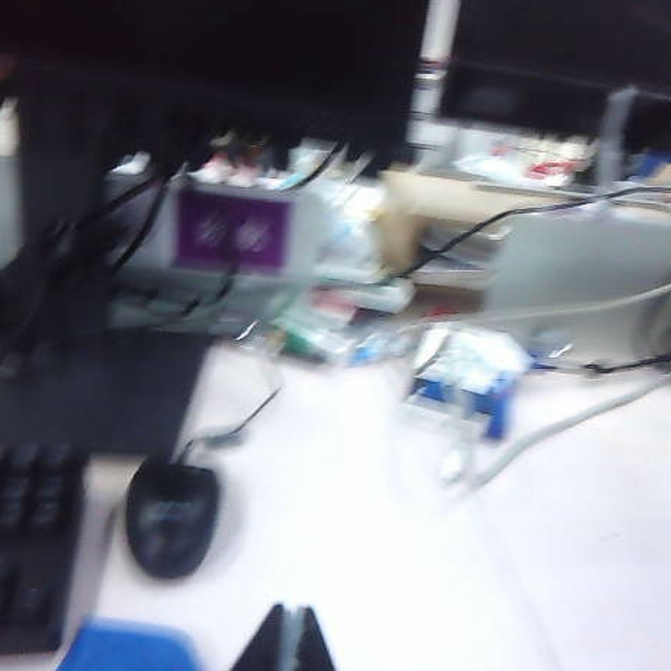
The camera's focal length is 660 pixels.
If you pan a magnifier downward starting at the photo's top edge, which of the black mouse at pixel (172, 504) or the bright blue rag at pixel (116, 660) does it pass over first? the black mouse
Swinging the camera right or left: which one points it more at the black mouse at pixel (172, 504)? left
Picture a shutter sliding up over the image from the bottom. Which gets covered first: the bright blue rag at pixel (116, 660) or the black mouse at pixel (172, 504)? the bright blue rag
